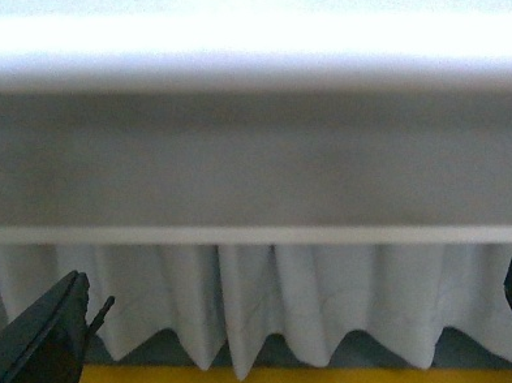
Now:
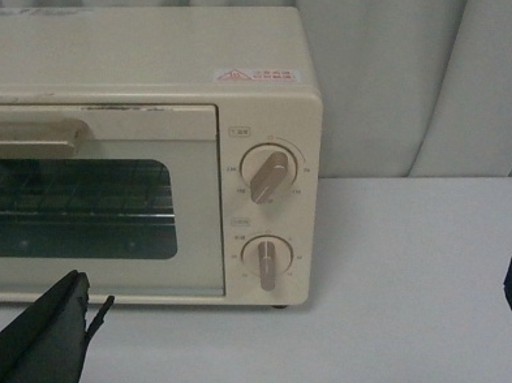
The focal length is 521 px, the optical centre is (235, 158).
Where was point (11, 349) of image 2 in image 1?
on the gripper
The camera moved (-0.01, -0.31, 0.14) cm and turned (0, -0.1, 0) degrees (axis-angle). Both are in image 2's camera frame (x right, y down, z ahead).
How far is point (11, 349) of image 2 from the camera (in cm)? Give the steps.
Same point in image 1: it moves with the camera, so can't triangulate
Depth ≈ 7.5 cm
